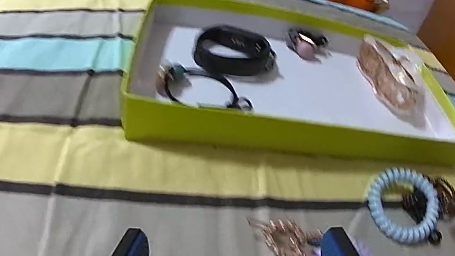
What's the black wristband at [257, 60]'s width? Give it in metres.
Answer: 0.063 m
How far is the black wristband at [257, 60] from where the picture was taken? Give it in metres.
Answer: 0.242 m
